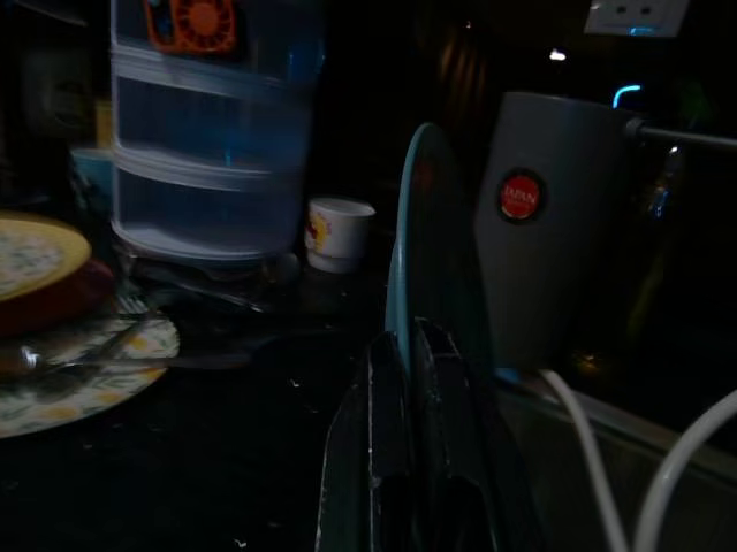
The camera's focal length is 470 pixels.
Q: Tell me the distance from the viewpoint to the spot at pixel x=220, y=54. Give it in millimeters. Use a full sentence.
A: The spot at pixel x=220, y=54 has a depth from the camera of 424 mm.
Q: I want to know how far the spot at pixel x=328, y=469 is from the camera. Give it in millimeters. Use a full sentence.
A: The spot at pixel x=328, y=469 appears at a camera distance of 76 mm.
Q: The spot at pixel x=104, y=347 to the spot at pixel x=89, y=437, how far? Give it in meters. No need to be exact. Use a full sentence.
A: The real-world distance between the spot at pixel x=104, y=347 and the spot at pixel x=89, y=437 is approximately 0.09 m.
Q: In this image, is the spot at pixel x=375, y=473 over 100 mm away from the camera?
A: nope
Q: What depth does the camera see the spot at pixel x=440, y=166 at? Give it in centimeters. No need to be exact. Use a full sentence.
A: From the viewpoint of this photo, the spot at pixel x=440, y=166 is 19 cm away.
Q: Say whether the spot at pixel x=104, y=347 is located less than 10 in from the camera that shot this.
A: nope
